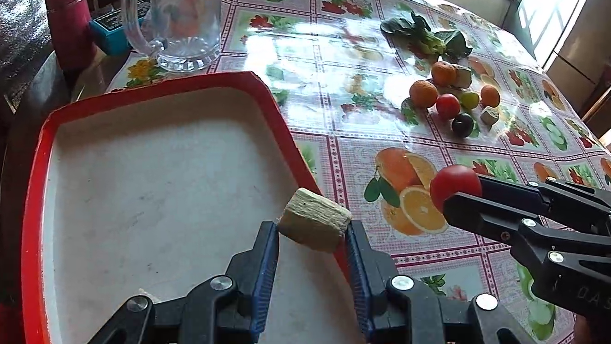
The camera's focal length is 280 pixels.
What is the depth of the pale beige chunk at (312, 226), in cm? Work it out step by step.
Real size ≈ 2.3 cm
Endpoints: (304, 245), (327, 198)
Apparent size = √((327 − 304)² + (245 − 198)²) = 52 px
Distance = focal length × real size ÷ apparent size = 280 × 2.3 ÷ 52 = 12.4 cm
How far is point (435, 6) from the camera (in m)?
0.519
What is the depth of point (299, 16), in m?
0.396
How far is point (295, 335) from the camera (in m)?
0.143
